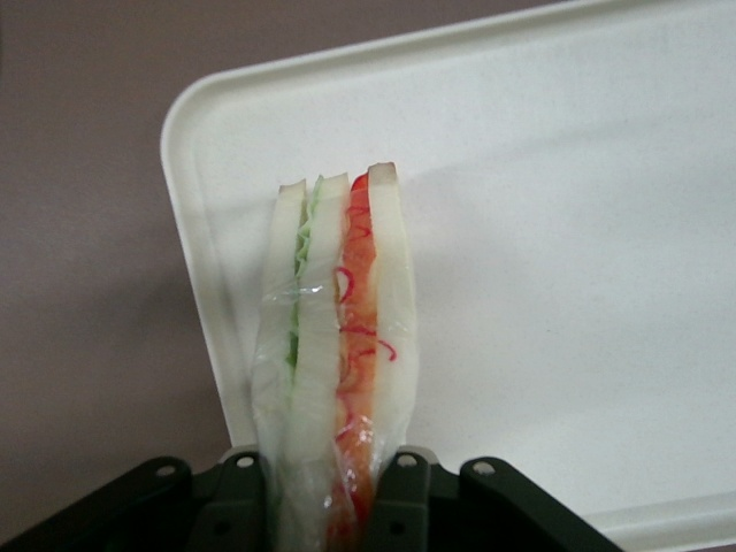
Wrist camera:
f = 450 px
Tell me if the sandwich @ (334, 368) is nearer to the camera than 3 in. no
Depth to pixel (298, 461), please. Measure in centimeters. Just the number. 10.6
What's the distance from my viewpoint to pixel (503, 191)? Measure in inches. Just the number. 8.2
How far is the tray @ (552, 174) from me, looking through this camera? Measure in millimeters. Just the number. 208
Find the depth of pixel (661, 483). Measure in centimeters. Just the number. 22.9
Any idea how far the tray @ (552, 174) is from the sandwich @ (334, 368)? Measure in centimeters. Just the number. 15.1
